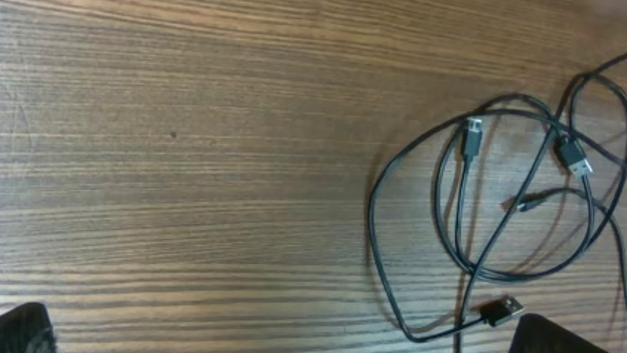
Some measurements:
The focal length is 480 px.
Query: From where this photo was taken, how far away is the spot at pixel 114,352? Measure in millimeters.
Result: About 247 mm.
Query: How far away does the spot at pixel 429,104 sit from the point where this was shot? Measure in millimeters.
Result: About 298 mm.
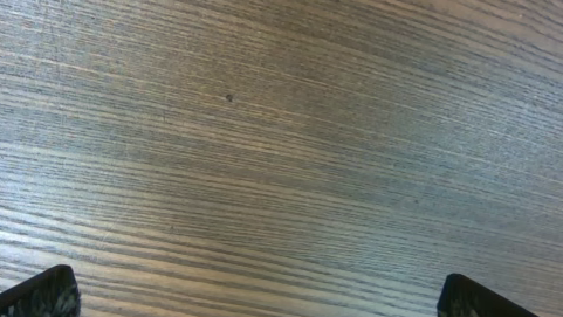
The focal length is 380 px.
Query: From where this photo was taken, how far away is the spot at pixel 509,241? Measure in millimeters.
Result: About 212 mm.
Query: How far away does the spot at pixel 238,132 sit from the point where this was shot? Measure in millimeters.
Result: About 161 mm.
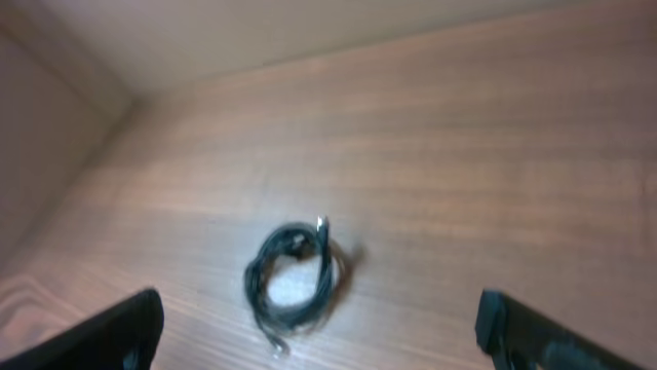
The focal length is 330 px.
Query: From where this photo was taken, how far away is the spot at pixel 441,214? Measure in millimeters.
Result: About 370 mm.
Query: How far away does the spot at pixel 337,145 sit from the point where this was shot? Measure in millimeters.
Result: About 507 mm.
